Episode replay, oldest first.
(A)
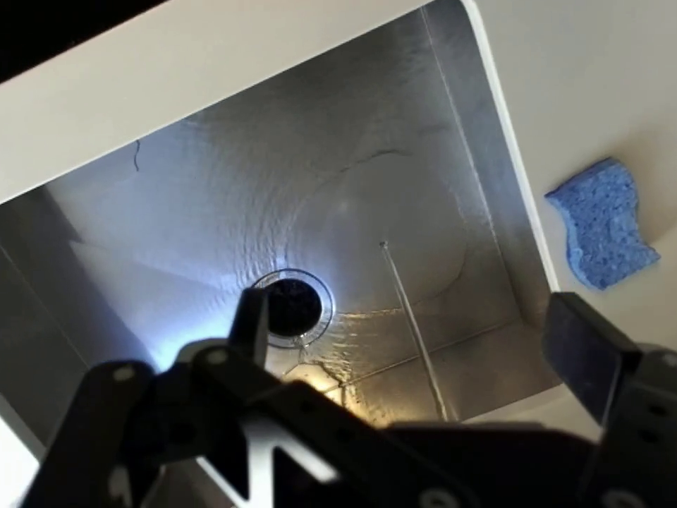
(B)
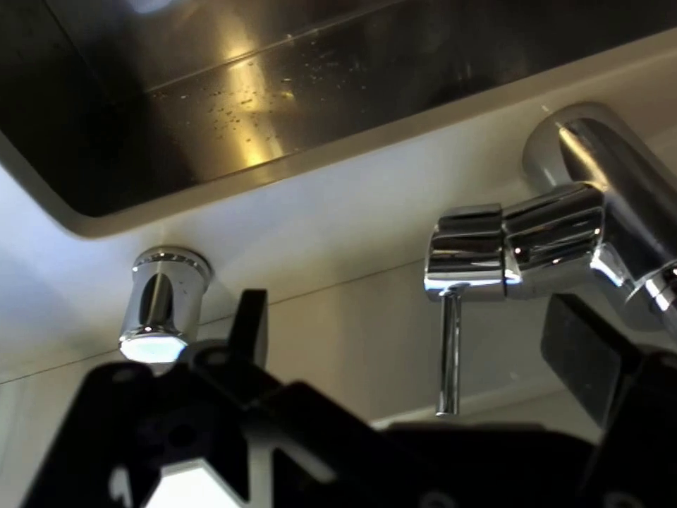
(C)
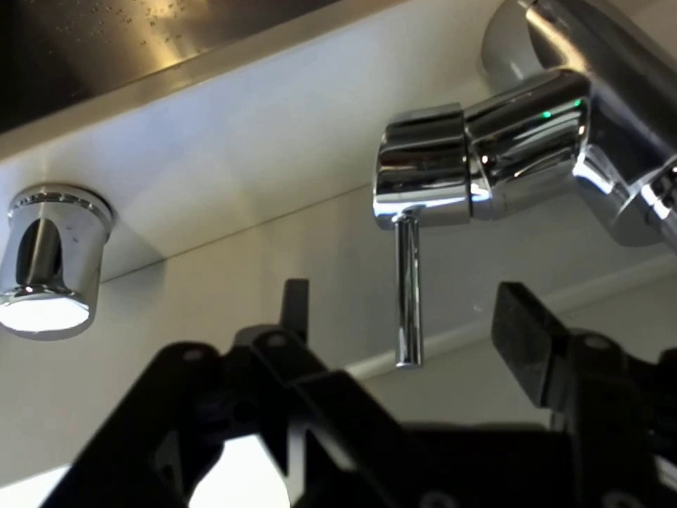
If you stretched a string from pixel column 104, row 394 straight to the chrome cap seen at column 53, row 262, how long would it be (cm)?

7.8 cm

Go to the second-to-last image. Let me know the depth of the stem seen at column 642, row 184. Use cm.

24.1 cm

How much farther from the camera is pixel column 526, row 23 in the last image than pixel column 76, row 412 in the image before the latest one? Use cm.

13.3 cm

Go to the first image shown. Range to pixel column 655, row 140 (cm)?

46.6 cm

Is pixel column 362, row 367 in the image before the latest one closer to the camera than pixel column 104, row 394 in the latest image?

no

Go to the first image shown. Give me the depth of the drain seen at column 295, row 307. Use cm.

67.9 cm

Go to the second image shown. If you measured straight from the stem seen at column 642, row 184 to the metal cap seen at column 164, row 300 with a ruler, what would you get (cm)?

24.4 cm

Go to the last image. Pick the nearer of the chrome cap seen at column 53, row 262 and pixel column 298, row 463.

pixel column 298, row 463

